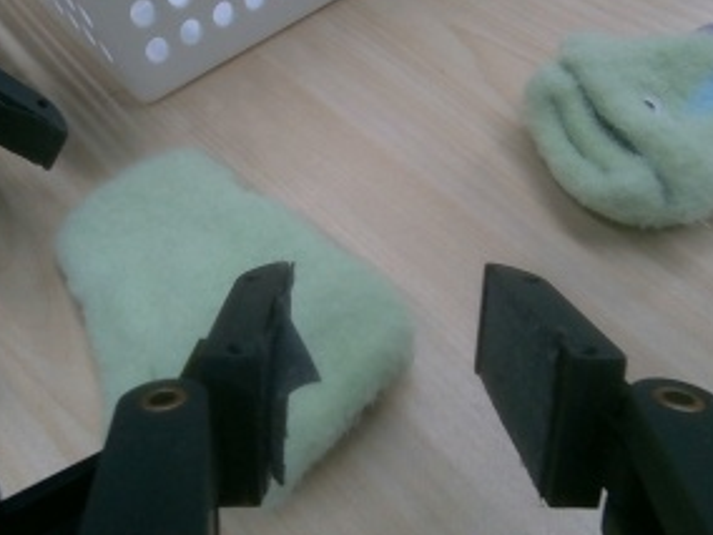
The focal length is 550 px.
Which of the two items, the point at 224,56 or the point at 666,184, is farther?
the point at 224,56

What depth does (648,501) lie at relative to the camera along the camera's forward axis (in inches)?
2.50

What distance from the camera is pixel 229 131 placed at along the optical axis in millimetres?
209

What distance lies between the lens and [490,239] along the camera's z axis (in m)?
0.179

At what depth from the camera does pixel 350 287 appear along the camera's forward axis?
0.481 feet

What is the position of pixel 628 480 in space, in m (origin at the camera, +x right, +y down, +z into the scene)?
(0.033, 0.026, 0.067)

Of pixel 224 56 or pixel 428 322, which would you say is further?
pixel 224 56

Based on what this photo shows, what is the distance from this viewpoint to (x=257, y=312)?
0.268 ft

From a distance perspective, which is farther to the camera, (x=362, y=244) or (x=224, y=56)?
(x=224, y=56)

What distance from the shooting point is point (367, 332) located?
5.53 inches

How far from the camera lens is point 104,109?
218 mm

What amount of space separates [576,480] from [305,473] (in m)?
0.084

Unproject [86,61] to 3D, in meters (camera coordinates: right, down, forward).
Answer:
(-0.119, -0.091, 0.234)

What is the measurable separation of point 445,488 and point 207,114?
16.1 cm

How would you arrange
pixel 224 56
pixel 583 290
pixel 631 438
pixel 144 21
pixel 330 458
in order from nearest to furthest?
pixel 631 438
pixel 330 458
pixel 583 290
pixel 144 21
pixel 224 56

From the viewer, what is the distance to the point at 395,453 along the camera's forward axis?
14.6 cm

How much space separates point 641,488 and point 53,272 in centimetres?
17.8

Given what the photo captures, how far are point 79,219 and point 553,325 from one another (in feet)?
0.527

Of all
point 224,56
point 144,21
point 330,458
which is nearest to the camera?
point 330,458

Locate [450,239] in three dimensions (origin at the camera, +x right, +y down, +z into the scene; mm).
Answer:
(30, -9, 180)

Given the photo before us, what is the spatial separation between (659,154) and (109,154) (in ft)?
0.621

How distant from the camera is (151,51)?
0.655 feet

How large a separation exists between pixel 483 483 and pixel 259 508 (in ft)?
0.190
